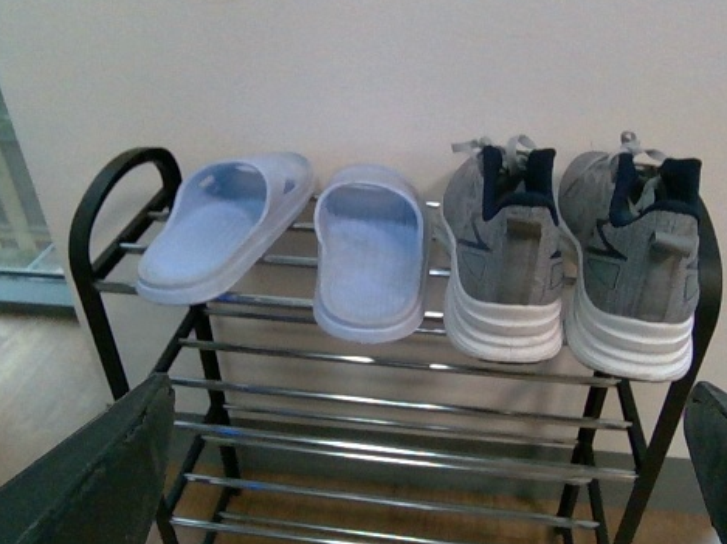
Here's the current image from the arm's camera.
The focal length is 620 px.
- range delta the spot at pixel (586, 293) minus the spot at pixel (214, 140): -7.7 inches
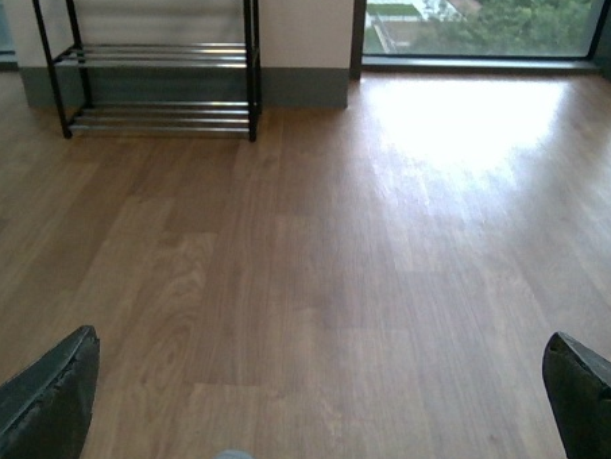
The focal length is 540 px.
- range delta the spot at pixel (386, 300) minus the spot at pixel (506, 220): -8.3 inches
